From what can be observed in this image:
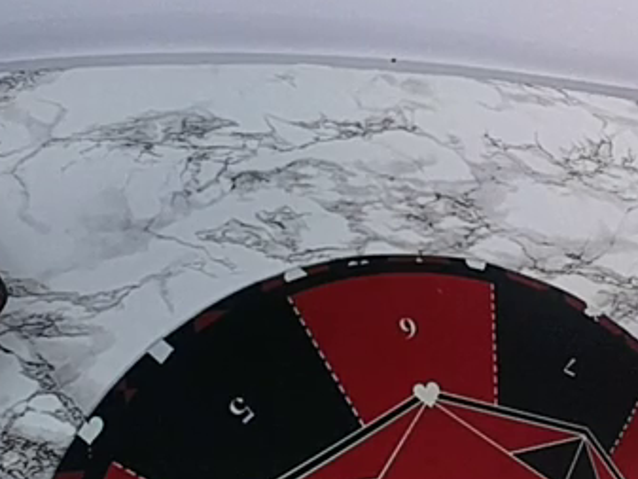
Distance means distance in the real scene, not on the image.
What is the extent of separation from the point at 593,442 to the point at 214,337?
0.810ft

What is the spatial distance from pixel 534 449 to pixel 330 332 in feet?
0.474

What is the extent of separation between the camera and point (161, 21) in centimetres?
47.2

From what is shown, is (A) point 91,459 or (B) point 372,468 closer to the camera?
(A) point 91,459

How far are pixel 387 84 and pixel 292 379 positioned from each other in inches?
10.83

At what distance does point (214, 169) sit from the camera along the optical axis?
42.2 centimetres

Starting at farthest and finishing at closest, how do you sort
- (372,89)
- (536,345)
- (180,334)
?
(372,89) > (536,345) > (180,334)

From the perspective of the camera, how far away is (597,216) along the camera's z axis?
49.4 centimetres

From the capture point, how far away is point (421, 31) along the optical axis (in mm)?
541

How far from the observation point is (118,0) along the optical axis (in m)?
0.445

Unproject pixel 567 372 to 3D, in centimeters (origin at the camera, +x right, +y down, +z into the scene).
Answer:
(16.5, 8.6, 39.5)

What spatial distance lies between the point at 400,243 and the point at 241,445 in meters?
0.176

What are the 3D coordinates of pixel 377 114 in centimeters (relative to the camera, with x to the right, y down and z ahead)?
(4.5, -9.8, 49.2)

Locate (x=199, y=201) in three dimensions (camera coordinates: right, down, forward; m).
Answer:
(-0.076, -0.025, 0.405)

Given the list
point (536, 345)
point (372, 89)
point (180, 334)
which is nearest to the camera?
point (180, 334)

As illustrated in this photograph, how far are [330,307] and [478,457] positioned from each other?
125 mm

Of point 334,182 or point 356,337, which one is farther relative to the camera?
point 334,182

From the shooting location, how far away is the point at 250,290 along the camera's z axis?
14.72 inches

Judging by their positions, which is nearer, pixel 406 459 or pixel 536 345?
pixel 406 459

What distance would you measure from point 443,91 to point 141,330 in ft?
1.079

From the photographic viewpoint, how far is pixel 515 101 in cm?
55.2

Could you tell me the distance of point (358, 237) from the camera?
0.419 meters

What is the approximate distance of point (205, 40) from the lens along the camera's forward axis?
498 mm
